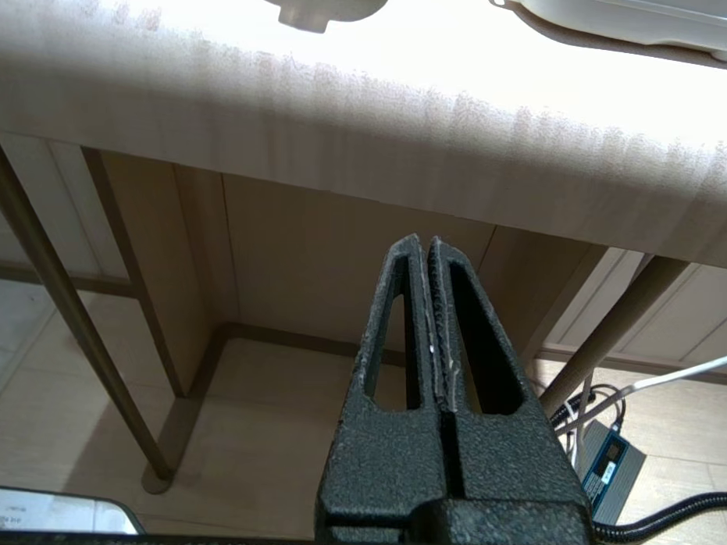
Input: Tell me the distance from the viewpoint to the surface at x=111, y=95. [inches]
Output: approx. 7.6 inches
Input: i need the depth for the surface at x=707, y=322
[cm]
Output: approx. 91.1 centimetres
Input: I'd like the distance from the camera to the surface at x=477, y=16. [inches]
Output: approx. 7.3 inches
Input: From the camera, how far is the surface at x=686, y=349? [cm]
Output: approx. 98.1 centimetres
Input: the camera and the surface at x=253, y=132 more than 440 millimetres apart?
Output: no
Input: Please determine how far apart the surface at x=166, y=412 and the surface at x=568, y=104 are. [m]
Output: approx. 0.791 metres
